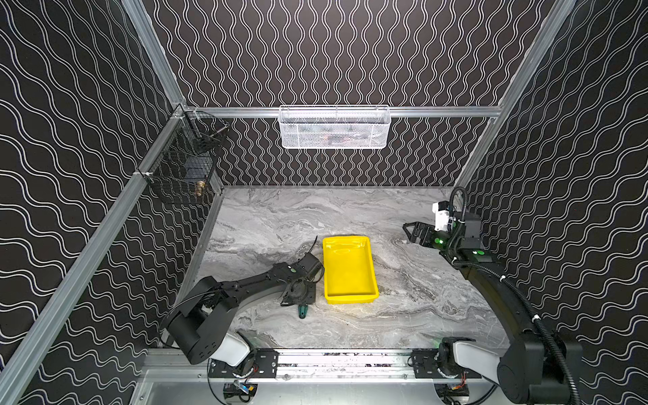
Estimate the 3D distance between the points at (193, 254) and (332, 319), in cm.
63.7
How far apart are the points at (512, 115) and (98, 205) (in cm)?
131.0
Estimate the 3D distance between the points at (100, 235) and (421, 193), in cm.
117.1
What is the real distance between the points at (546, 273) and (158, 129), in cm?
130.0
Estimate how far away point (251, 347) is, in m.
0.656
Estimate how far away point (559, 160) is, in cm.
71.5
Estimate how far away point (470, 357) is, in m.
0.594
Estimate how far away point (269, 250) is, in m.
1.012
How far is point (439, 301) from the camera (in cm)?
88.6
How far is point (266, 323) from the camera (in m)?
0.845
